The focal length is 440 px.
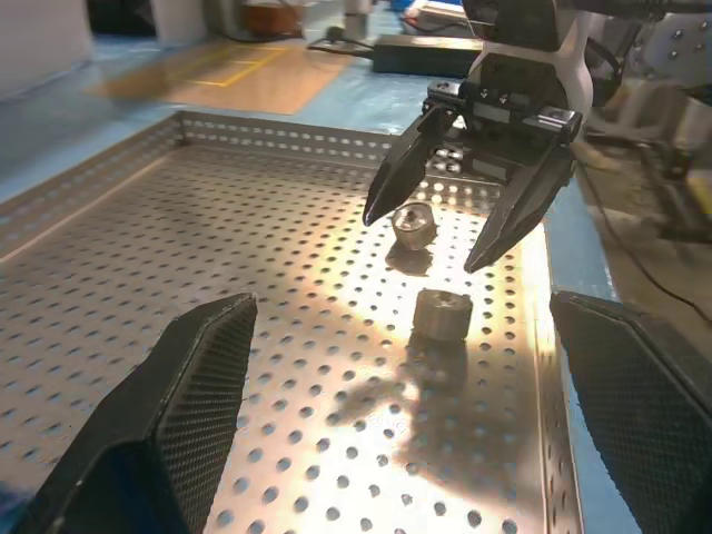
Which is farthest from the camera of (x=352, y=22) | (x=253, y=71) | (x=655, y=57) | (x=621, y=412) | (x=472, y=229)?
(x=352, y=22)

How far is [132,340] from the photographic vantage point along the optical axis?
0.852 ft

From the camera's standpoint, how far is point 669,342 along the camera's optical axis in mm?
69

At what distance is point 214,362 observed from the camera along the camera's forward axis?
75 millimetres

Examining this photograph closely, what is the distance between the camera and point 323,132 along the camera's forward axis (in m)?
0.46

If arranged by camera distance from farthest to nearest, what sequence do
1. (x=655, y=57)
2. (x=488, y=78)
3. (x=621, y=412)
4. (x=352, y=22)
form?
1. (x=352, y=22)
2. (x=655, y=57)
3. (x=488, y=78)
4. (x=621, y=412)

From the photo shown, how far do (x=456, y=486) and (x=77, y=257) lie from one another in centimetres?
30.6

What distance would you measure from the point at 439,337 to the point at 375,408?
6.0 cm

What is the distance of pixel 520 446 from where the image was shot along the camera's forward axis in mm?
207

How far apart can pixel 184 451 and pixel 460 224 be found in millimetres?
335

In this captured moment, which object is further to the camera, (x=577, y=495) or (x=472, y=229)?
(x=472, y=229)

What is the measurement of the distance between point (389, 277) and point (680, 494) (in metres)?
0.26

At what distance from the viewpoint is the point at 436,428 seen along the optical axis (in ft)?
0.70

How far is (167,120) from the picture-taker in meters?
0.47

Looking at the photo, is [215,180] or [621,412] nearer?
[621,412]

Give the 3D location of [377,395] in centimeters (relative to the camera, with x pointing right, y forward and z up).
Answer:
(1.3, 23.0, -6.6)

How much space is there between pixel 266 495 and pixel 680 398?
173 mm

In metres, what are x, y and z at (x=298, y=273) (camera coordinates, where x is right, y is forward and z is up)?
(-0.039, 0.315, -0.001)

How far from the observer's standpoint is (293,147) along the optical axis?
47.3 cm

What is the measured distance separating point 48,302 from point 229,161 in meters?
0.24

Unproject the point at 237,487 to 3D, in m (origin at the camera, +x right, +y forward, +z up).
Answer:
(-0.050, 0.190, -0.095)

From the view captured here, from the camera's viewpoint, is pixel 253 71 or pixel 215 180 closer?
pixel 215 180

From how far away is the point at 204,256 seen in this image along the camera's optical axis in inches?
12.95
